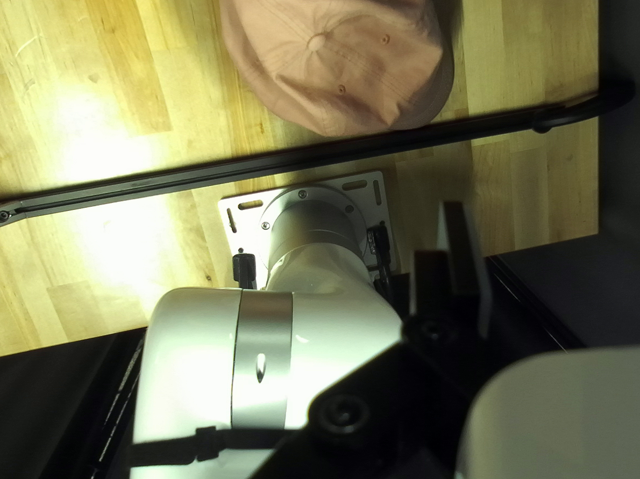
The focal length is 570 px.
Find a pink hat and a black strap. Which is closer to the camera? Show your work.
Pink hat: pixel (329, 23), depth: about 44.2 cm
Black strap: pixel (168, 452), depth: about 33.8 cm
Depths: 33.8 < 44.2
Closer to the camera: black strap
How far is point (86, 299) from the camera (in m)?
0.661
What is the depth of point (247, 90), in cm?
60.4
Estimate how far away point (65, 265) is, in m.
0.642
